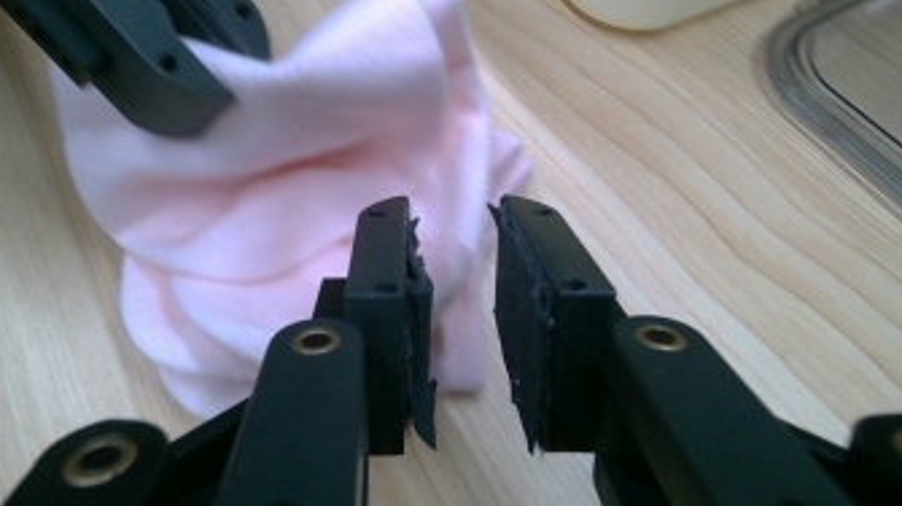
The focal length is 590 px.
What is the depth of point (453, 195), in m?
0.10
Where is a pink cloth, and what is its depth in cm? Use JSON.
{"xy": [356, 127], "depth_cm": 9.7}
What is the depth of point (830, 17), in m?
0.20
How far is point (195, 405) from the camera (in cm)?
11.0
